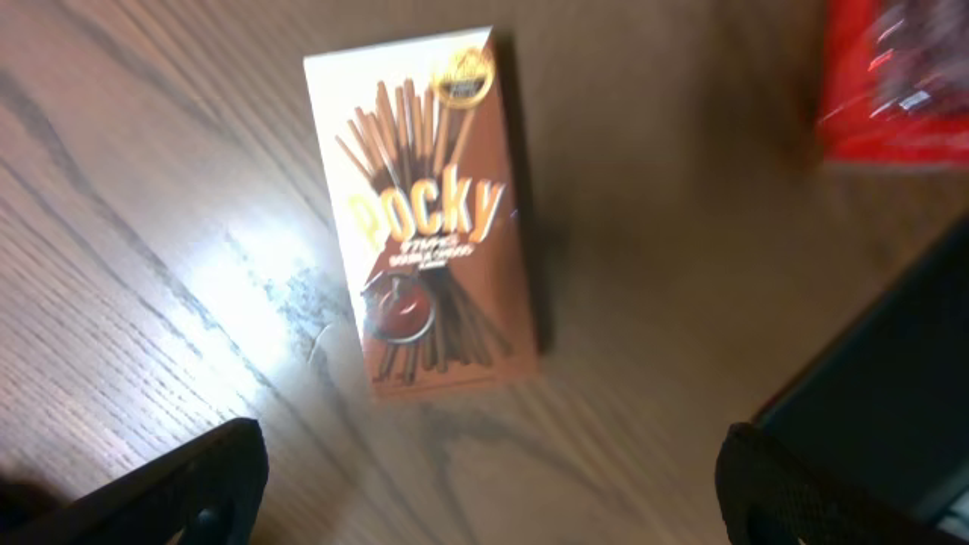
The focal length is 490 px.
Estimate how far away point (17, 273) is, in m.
0.224
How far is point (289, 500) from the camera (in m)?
0.249
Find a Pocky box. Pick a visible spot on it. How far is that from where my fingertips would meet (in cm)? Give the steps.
Where the fingertips would meet: pixel (483, 447), depth ~ 9.5 cm
Pocky box: pixel (405, 96), depth ~ 19.6 cm
Forward = object depth - fingertip depth = 19.6 - 9.5 = 10.1 cm
Right of the fingertips ~ -3.2 cm
Down from the fingertips ~ -10.5 cm
Distance = sqrt(forward**2 + right**2 + down**2) = sqrt(10.1**2 + (-3.2)**2 + (-10.5)**2) = 14.9 cm
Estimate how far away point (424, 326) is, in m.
0.213
